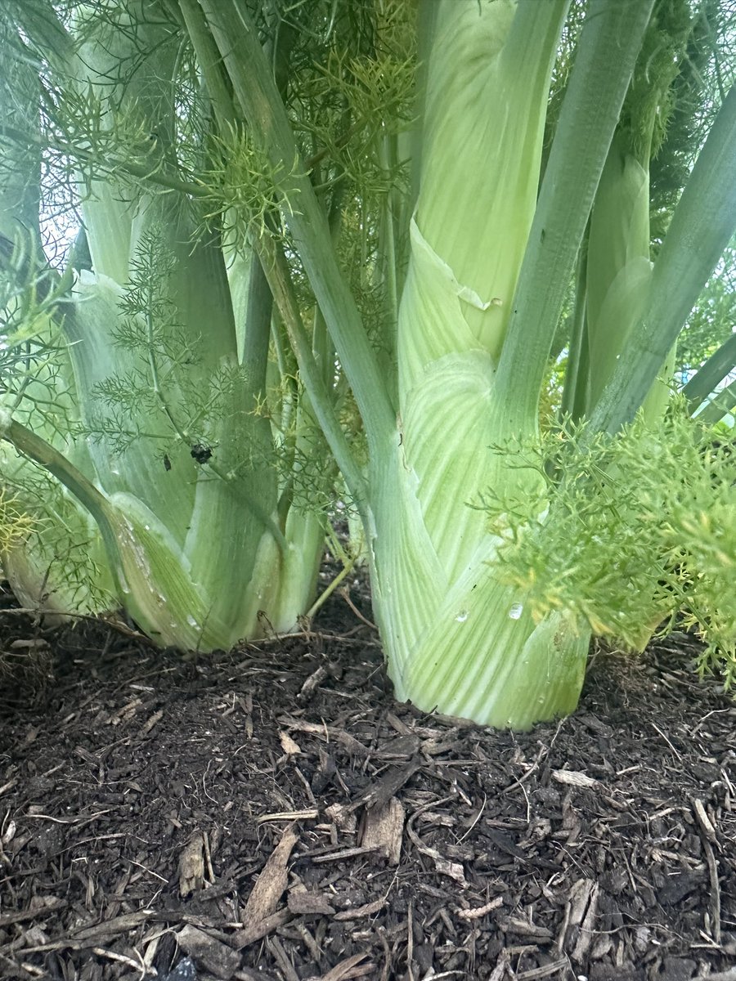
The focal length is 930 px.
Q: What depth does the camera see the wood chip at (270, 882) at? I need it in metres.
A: 0.363 metres.
